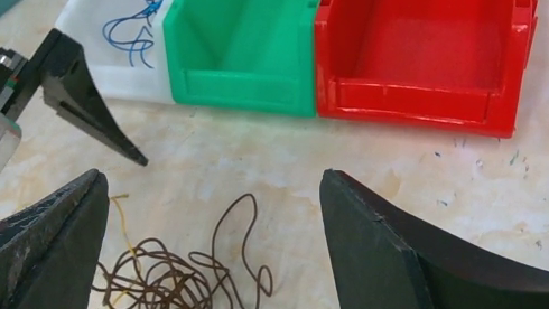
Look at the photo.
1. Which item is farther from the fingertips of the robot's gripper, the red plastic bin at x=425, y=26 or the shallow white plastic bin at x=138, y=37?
The shallow white plastic bin
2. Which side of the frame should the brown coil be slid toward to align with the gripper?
Right
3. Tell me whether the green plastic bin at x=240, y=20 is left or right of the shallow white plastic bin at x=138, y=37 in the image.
Right
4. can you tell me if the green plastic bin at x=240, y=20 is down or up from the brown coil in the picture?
Up
